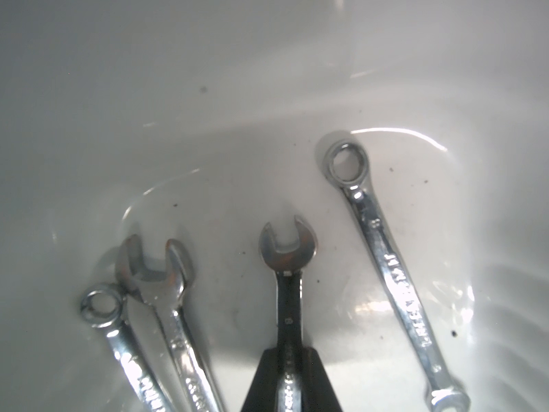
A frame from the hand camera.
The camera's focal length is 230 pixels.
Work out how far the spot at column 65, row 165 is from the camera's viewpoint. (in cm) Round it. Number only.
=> 8
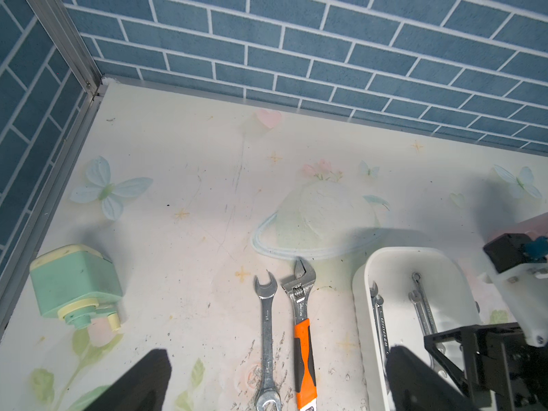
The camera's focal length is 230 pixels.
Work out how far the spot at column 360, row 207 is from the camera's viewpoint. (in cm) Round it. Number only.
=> 43
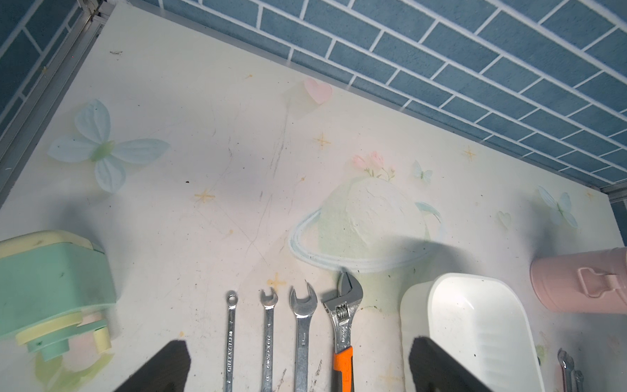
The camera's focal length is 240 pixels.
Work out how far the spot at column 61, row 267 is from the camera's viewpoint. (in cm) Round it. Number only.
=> 16
